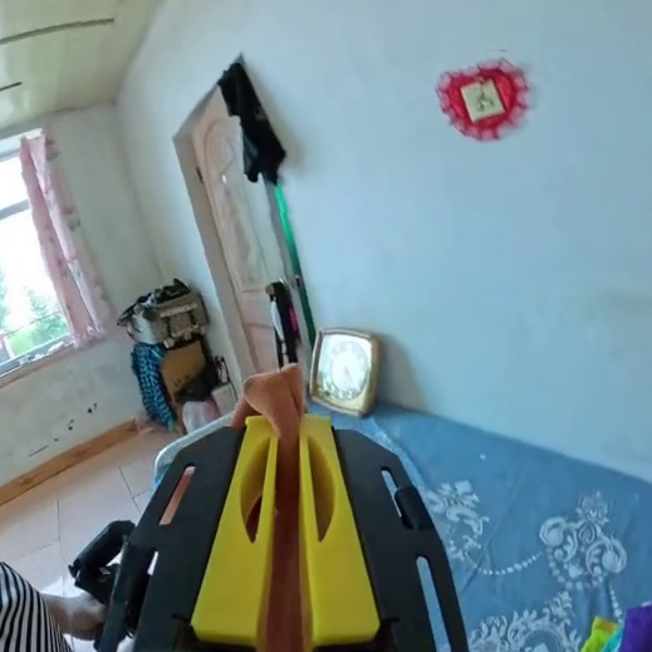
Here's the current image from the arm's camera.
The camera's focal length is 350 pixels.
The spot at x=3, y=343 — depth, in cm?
303.0 centimetres
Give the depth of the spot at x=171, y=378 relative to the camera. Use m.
3.265 metres
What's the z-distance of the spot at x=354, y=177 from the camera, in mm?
1632 millimetres
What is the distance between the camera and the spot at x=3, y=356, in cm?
302.3 centimetres
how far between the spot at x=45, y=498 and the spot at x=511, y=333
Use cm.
438.1 centimetres
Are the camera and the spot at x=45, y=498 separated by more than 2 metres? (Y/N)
Y
